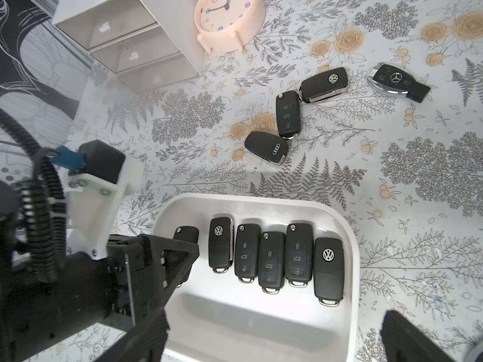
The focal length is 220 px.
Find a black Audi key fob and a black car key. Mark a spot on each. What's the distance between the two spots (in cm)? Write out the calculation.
Black Audi key fob: at (249, 231), depth ≈ 29.1 cm
Black car key: at (328, 247), depth ≈ 25.4 cm
Offset across the image ≈ 9.5 cm
Depth offset = 29.1 − 25.4 = 3.7 cm
Straight-line distance = √(offset across the image² + depth offset²) = √(9.5² + 3.7²) = 10.2 cm
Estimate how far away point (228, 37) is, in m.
0.379
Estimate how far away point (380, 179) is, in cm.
27.2
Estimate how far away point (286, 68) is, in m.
0.356
